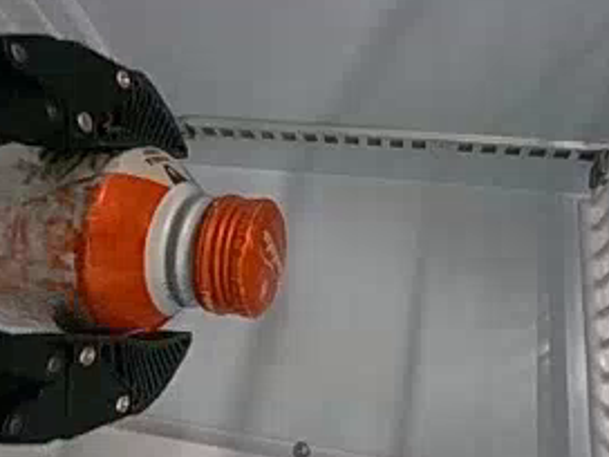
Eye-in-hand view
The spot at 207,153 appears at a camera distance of 35.3 centimetres.
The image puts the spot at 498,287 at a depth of 29.2 centimetres.
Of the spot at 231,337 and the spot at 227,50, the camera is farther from the spot at 231,337.
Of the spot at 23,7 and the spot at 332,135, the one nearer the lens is the spot at 23,7.
